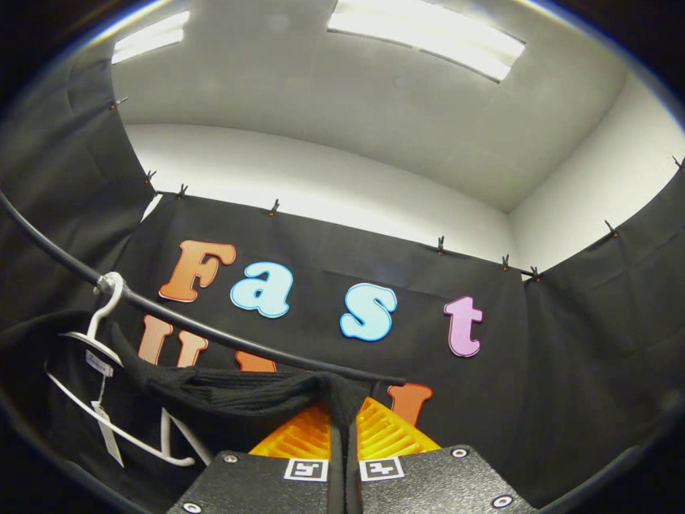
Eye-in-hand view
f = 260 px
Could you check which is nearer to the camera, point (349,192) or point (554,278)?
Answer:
point (554,278)
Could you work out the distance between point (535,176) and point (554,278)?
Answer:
1.501 m
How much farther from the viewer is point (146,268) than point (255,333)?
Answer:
0.128 m
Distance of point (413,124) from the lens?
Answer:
1.800 m
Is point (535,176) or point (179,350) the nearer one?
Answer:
point (179,350)
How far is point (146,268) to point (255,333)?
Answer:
0.654 m
